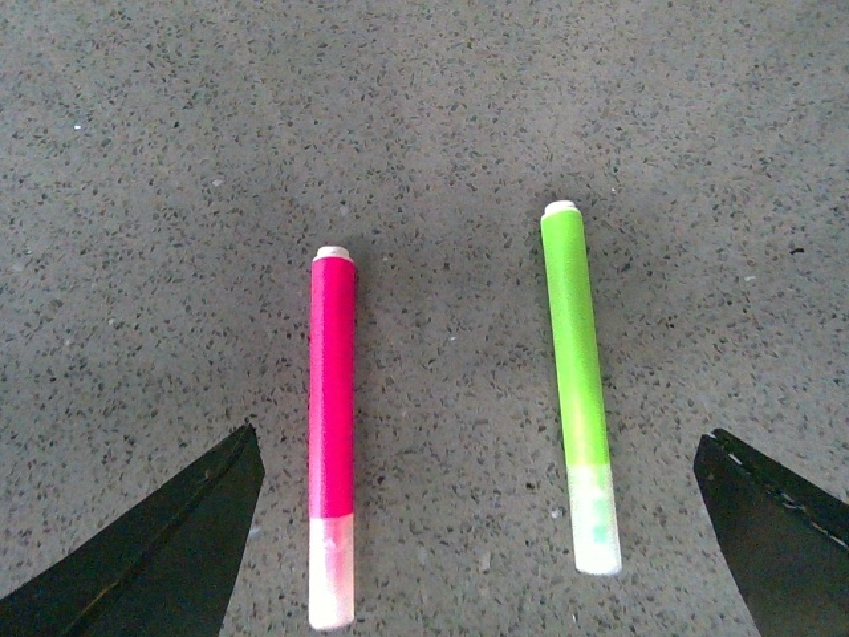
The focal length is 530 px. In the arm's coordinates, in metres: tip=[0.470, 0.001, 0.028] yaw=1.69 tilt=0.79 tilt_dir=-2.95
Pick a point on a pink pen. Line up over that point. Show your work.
Pink pen: pixel (333, 425)
Going straight down, the gripper lands at: (461, 453)
Error right in the picture ≈ -0.043 m
Error up in the picture ≈ 0.008 m
Picture right, in the arm's axes = (cos(yaw), sin(yaw)) = (cos(1.69), sin(1.69)) = (-0.119, 0.993)
Picture up, in the arm's axes = (-sin(yaw), cos(yaw)) = (-0.993, -0.119)
Move = error right × picture right + error up × picture up = -0.043 × (-0.119, 0.993) + 0.008 × (-0.993, -0.119) = (-0.003, -0.044) m
New position = tip + move = (0.470, 0.001) + (-0.003, -0.044) = (0.467, -0.043) m
Length of the move = √((-0.003)² + (-0.044)²) = 0.044 m
Already lined up (within 0.02 m)? 0.044 ≥ 0.02, so no
